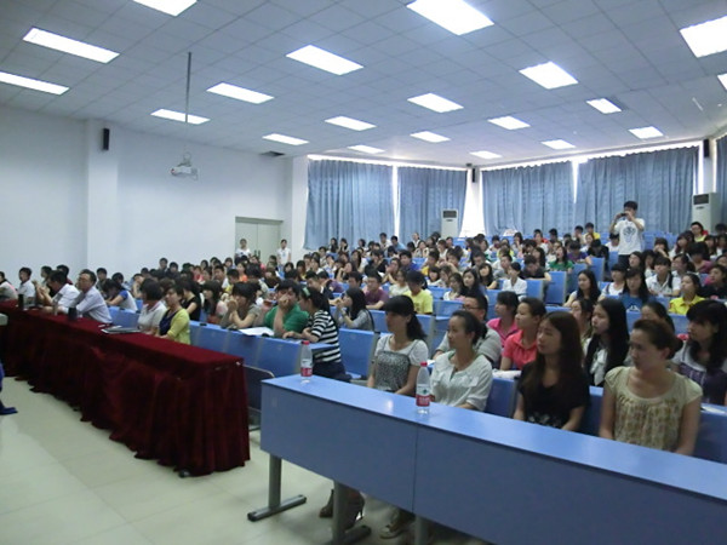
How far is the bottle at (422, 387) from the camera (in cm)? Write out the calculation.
Edges: (423, 361), (423, 413)
True size ~ 23.0 cm
Apparent size = 413 - 361 = 52 px
Focal length ~ 500 px
Depth = focal length * true size / apparent size = 500 * 23.0 / 52 = 221.2 cm
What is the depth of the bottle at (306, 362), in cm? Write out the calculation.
Edges: (306, 340), (306, 379)
True size ~ 21.5 cm
Apparent size = 379 - 340 = 39 px
Depth = focal length * true size / apparent size = 500 * 21.5 / 39 = 275.6 cm
